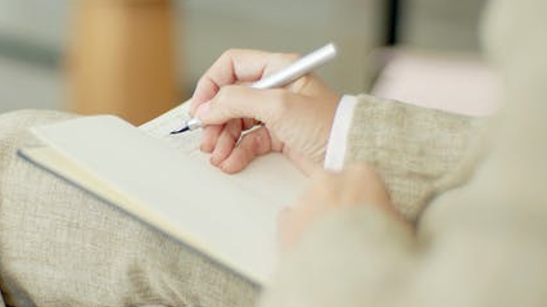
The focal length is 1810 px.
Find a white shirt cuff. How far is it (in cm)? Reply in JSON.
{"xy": [339, 134], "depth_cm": 133.5}
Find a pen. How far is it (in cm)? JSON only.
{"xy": [281, 76], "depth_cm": 135.5}
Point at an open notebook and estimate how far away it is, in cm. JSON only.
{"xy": [176, 185], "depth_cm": 123.7}
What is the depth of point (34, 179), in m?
1.34
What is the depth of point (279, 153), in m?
1.38
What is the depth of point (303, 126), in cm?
133.6
